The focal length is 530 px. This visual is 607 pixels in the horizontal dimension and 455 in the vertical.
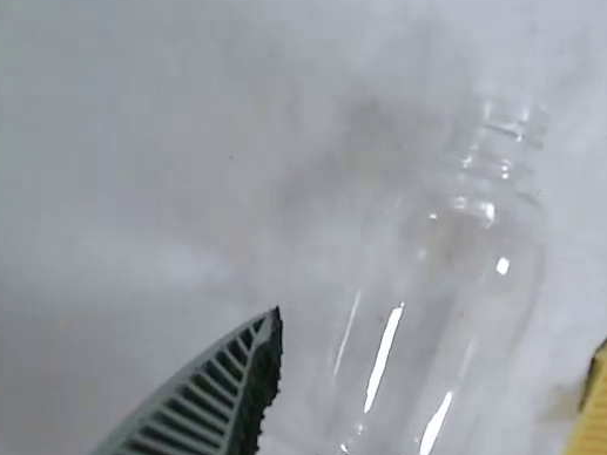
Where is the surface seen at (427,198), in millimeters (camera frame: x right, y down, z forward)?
(32, -7, 134)

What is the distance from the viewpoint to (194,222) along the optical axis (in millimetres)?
139

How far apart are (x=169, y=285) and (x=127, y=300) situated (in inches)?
0.49

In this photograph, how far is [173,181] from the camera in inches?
5.40

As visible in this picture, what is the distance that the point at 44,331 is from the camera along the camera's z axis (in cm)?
14.7

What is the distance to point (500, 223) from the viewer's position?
135 millimetres

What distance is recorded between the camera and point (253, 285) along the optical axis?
142 mm

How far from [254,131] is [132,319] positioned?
0.061 meters

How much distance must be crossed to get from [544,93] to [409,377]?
8.1 cm

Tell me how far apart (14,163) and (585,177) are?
0.144 meters

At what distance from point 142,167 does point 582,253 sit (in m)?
0.115

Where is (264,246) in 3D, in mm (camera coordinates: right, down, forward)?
(-10, 5, 139)

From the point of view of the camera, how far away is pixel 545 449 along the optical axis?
0.483 feet

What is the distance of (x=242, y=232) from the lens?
139 millimetres

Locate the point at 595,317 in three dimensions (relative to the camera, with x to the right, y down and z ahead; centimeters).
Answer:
(7.8, 2.4, 13.8)

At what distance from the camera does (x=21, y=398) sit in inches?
5.98

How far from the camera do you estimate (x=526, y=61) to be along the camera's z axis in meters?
0.126

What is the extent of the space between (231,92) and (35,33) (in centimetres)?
4.9
